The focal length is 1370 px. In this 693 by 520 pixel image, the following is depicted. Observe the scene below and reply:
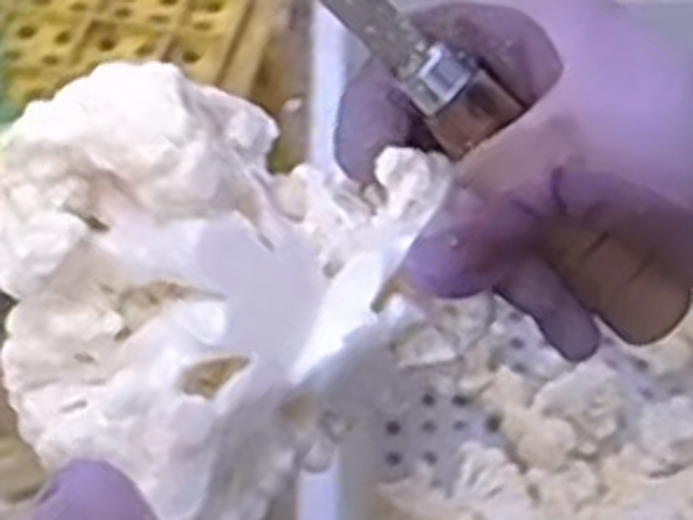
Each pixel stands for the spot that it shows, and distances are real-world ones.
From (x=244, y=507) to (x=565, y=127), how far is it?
4.73 inches

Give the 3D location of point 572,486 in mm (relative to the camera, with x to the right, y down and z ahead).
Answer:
(139, 140, 841)

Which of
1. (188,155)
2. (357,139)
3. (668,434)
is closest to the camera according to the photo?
(188,155)

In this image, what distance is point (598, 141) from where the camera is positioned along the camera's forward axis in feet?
1.029

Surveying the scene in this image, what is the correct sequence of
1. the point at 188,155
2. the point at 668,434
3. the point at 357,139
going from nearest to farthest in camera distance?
the point at 188,155 → the point at 357,139 → the point at 668,434

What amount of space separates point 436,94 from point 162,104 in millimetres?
71

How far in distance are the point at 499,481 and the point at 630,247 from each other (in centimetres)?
51.5

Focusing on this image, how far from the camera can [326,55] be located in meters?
0.706

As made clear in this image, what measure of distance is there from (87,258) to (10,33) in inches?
16.56

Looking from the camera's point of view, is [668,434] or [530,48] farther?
[668,434]

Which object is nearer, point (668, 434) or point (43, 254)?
point (43, 254)

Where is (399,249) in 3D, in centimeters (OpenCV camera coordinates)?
(1.3, -0.3, 34.1)

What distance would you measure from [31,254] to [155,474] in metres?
0.057

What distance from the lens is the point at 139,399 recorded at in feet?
1.047

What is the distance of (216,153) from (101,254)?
0.129ft

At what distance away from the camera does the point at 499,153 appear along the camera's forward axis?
1.059ft

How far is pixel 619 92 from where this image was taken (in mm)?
319

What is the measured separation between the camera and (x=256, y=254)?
1.058 ft

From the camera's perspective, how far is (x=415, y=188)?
0.356 m

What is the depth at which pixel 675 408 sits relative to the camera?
868 mm

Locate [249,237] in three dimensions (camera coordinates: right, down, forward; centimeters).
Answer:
(-2.2, -0.5, 32.2)

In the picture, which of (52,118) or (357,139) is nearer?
(52,118)

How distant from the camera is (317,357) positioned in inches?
12.87
